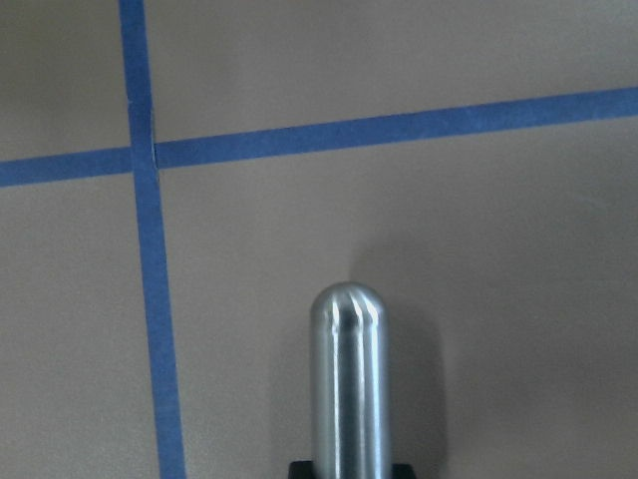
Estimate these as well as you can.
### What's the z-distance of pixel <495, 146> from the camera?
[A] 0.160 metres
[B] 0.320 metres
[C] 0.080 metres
A

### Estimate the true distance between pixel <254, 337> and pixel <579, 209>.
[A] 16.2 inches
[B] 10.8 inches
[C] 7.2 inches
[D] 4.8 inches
D

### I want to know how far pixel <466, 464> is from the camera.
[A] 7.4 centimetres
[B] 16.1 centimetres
B

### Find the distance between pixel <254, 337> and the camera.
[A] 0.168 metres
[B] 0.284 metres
A

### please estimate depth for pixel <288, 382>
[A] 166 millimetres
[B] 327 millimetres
A

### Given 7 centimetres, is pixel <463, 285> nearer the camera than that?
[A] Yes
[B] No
B

